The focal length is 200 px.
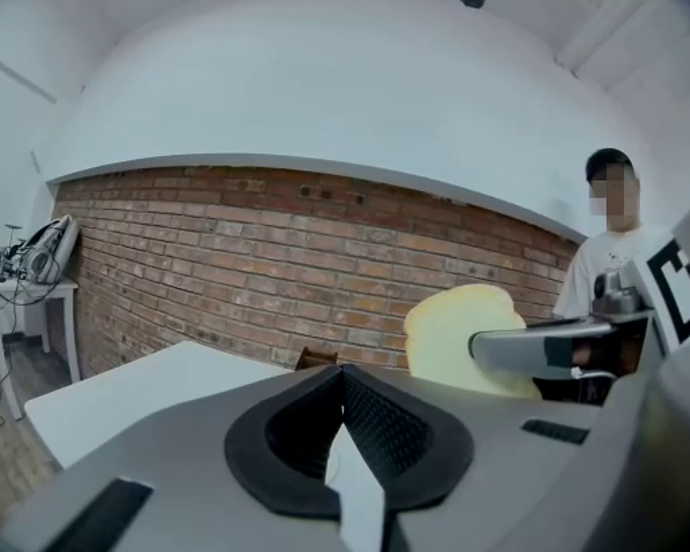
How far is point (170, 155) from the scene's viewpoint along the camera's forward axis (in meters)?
0.528

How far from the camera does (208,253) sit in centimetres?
66.9

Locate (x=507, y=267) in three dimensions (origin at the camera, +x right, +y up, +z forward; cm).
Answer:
(63.3, 3.3, 67.1)

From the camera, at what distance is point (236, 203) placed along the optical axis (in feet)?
2.196

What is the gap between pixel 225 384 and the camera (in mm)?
482

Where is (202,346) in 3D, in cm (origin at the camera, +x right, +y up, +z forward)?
(-53.4, -26.8, 65.3)

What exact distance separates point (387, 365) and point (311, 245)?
0.487 m

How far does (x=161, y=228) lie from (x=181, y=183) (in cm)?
20.5

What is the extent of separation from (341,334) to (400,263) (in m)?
0.313

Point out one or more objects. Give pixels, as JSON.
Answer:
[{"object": "bread", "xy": [460, 331]}]

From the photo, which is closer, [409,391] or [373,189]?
[409,391]

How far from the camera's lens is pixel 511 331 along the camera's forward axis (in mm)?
107

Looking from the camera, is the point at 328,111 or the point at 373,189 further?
the point at 373,189

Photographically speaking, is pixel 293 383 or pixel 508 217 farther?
pixel 508 217

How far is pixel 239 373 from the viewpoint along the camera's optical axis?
0.558 meters

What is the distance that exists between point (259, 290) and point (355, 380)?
650 mm

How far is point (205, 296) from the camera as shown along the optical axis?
66.8 cm

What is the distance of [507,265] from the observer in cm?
67.1
